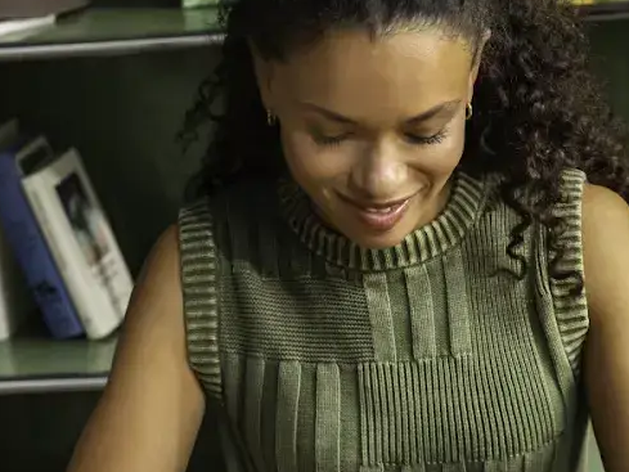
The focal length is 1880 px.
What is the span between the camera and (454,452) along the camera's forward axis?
67.0 inches

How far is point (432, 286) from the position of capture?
1.70 meters

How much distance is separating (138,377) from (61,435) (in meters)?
1.02

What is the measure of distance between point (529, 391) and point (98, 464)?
39 centimetres

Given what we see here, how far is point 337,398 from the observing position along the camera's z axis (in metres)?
1.71

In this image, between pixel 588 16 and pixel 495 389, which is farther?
pixel 588 16

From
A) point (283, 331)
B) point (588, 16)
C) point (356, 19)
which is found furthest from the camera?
point (588, 16)

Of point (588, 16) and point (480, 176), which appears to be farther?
point (588, 16)

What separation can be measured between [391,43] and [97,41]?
71 centimetres

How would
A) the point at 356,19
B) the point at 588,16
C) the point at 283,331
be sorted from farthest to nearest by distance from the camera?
1. the point at 588,16
2. the point at 283,331
3. the point at 356,19

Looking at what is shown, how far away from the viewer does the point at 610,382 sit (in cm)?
164

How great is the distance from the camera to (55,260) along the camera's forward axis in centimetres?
230

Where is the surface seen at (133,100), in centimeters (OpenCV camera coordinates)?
(-24, -18, 250)

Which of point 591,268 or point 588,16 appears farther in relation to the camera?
point 588,16

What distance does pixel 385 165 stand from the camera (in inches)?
58.7

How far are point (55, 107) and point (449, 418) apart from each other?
0.99m

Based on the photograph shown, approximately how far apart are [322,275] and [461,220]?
0.14 metres

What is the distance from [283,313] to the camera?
171cm

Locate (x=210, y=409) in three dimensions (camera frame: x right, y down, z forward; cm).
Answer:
(-11, 18, 201)

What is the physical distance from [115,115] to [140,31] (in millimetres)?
419

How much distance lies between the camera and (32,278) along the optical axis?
7.60ft

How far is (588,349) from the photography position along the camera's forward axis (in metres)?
1.68

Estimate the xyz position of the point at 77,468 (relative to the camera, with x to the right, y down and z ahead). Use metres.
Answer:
(-0.20, 0.20, 1.60)
